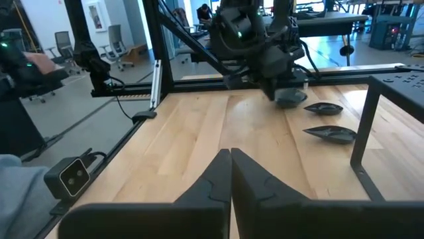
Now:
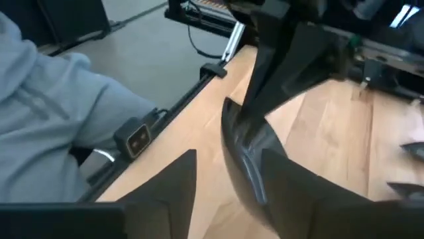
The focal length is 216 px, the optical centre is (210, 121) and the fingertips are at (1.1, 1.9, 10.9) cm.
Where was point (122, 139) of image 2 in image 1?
[54, 177]
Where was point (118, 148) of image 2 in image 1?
[54, 194]
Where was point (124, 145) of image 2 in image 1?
[58, 183]
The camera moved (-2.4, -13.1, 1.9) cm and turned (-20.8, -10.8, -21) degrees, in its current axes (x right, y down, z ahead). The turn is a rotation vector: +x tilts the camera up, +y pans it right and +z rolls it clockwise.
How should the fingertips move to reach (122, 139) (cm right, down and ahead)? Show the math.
Same point in image 1: (54, 177)
Lens distortion: small
With the camera's turn undone = (54, 177) rotated by (20.8, 10.8, 21) degrees = (112, 50)
Shift in y = 50 - 139 = -89 px
Pixels from centre = 50 - 121 = -71 px
Depth = (focal length * move down - pixels from centre * move ahead) / shift = (216 * (-13.1) - (-71) * 1.9) / (-89) = (-2829.6 - (-134.9)) / (-89) = -2694.7 / (-89) = 30.3 cm
Right of the camera = (x - centre x) * depth / focal length = (122 - 210) * 30.3 / 216 = -12.3 cm
Down from the camera = (y - centre y) * depth / focal length = (139 - 121) * 30.3 / 216 = 2.5 cm
From the fingertips = (right, down, depth) - fingertips = (-12.3, 2.5, 30.3) - (1.1, 1.9, 10.9) = (-13.4, 0.6, 19.4) cm
Between the fingers? no
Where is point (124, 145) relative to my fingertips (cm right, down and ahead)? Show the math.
Same point in image 1: (58, 183)
Lens distortion: small
With the camera's turn undone = (58, 183) rotated by (20.8, 10.8, 21) degrees = (114, 57)
Shift in y = 57 - 145 = -88 px
Pixels from centre = 57 - 121 = -64 px
Depth = (focal length * move down - pixels from centre * move ahead) / shift = (216 * (-13.1) - (-64) * 1.9) / (-88) = (-2829.6 - (-121.6)) / (-88) = -2708 / (-88) = 30.8 cm
Right of the camera = (x - centre x) * depth / focal length = (124 - 210) * 30.8 / 216 = -12.3 cm
Down from the camera = (y - centre y) * depth / focal length = (145 - 121) * 30.8 / 216 = 3.4 cm
From the fingertips = (right, down, depth) - fingertips = (-12.3, 3.4, 30.8) - (1.1, 1.9, 10.9) = (-13.4, 1.5, 19.9) cm
Between the fingers? no
